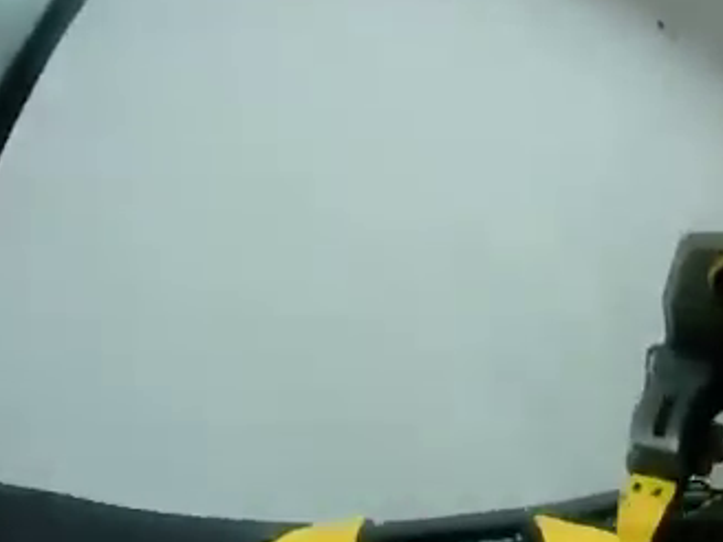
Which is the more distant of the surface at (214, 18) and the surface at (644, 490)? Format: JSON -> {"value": "surface at (214, 18)"}
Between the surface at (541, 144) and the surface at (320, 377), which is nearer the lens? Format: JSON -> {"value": "surface at (320, 377)"}
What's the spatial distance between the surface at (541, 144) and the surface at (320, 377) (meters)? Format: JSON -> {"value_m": 0.652}
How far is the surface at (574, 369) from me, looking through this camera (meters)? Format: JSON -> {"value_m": 0.767}
